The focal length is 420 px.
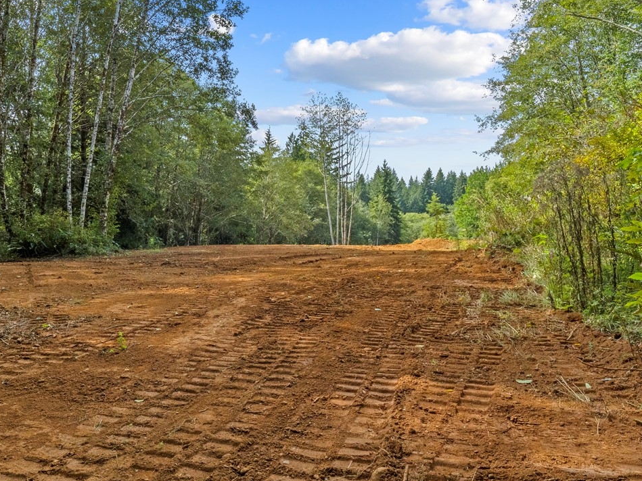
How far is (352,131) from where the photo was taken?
32061 mm

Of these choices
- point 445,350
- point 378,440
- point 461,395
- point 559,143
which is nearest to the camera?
point 378,440

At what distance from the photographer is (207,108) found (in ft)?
47.7

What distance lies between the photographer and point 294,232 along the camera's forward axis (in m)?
34.4

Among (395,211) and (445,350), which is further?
(395,211)

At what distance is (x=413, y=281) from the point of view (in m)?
7.28

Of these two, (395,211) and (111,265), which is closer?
(111,265)

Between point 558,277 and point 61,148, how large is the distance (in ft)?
53.0

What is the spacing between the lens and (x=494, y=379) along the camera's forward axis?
11.1ft

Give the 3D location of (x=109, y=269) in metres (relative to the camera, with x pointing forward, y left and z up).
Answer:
(8.01, 4.19, -0.53)

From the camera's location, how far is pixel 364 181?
68.2 metres

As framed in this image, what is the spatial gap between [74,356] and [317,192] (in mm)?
37086

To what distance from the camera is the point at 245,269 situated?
27.8ft

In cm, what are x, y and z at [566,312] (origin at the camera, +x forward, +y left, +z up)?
(516, -266, -75)

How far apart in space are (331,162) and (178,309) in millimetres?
30186

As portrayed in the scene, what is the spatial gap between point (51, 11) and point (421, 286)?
14.9 meters

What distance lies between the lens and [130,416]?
259 cm

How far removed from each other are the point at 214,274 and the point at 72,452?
5661 millimetres

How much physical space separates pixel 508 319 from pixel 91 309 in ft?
15.5

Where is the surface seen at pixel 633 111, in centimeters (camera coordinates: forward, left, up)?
(420, -286, 124)

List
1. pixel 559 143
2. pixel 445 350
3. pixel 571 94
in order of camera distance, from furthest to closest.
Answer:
pixel 571 94, pixel 559 143, pixel 445 350

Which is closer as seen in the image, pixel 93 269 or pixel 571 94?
pixel 93 269

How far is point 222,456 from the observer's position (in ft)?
7.40
